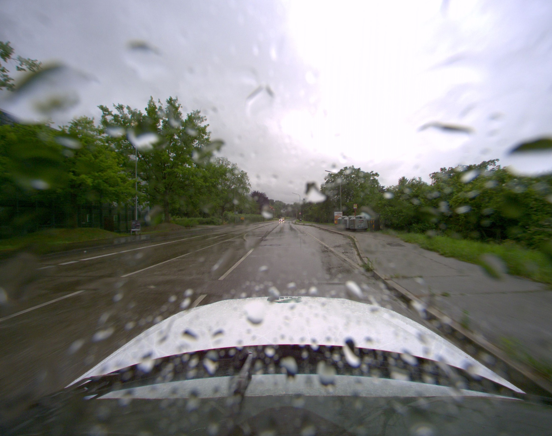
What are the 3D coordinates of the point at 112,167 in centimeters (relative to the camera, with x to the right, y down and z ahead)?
(-1143, -346, 1499)

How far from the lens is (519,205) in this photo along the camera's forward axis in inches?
389

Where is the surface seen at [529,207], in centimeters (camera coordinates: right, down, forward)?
(1218, -50, 973)

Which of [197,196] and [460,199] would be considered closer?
[460,199]

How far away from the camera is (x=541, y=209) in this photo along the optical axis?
31.3 ft

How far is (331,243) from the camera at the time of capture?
12461 mm

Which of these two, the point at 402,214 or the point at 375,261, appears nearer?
the point at 375,261

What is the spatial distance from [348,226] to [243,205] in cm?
4644

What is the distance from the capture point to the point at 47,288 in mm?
4890

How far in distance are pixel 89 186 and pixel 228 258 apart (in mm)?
11927

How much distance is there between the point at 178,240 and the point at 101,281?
33.0 feet

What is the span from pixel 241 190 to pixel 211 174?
128 ft

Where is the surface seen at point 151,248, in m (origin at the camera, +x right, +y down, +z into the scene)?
(-6.43, 1.56, 11.03)

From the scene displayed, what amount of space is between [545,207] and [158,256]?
1760 centimetres

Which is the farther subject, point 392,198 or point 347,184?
point 347,184

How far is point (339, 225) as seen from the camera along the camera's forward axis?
26749 mm

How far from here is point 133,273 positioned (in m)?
6.07

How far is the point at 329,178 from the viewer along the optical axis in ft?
151

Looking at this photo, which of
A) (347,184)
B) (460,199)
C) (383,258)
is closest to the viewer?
(383,258)

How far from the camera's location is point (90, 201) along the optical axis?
13.8 m

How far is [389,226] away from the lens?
19472 millimetres

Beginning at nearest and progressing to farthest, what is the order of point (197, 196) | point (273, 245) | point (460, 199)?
point (273, 245)
point (460, 199)
point (197, 196)

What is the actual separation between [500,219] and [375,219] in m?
8.80
